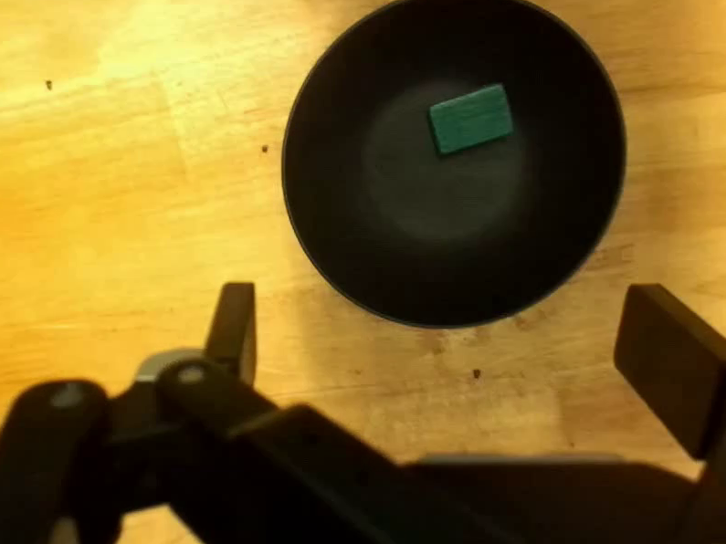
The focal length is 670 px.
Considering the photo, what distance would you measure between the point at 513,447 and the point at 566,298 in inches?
4.06

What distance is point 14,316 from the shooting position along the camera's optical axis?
45.1 cm

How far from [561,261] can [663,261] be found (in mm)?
73

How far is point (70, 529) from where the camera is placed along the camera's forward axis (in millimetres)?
79

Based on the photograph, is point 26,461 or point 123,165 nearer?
point 26,461

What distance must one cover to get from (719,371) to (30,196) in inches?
16.72

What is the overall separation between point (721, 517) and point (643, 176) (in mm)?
352

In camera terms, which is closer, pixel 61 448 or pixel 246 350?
pixel 61 448

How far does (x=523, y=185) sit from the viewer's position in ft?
1.329

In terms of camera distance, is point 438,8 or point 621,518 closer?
point 621,518

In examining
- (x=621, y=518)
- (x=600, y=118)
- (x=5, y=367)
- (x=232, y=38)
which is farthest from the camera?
(x=5, y=367)

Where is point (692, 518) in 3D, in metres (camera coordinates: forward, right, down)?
(0.076, 0.036, 0.027)

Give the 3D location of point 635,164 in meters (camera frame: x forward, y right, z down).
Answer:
(0.397, 0.156, -0.062)

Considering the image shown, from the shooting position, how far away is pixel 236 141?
41.5 cm

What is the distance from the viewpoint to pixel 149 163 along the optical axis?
423 millimetres

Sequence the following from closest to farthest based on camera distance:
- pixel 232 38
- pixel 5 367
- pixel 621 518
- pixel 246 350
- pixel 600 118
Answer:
pixel 621 518 < pixel 246 350 < pixel 600 118 < pixel 232 38 < pixel 5 367

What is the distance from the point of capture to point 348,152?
1.335 feet

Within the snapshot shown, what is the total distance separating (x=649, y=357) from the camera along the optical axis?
0.500 ft

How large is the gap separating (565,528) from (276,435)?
0.126 ft

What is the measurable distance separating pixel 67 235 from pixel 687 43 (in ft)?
1.287

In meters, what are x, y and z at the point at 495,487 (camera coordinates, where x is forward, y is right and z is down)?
(0.090, 0.017, 0.029)

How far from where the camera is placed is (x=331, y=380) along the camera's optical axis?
0.437 meters

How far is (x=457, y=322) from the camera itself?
0.371 meters
